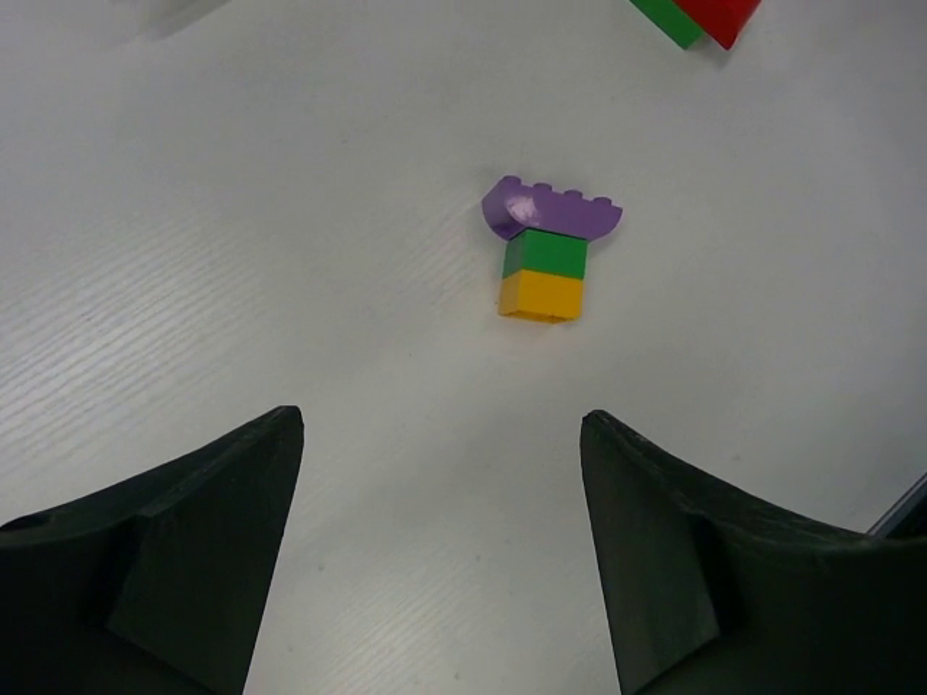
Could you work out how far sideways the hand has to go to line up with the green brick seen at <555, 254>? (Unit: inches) 2.0 right
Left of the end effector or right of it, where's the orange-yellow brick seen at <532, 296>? right
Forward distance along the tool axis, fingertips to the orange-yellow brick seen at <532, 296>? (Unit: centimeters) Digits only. 10.6
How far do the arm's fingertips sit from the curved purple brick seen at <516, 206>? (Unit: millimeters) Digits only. 144
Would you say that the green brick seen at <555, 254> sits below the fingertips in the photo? No
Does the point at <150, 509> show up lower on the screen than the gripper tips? Yes
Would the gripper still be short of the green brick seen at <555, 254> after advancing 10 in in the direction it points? No
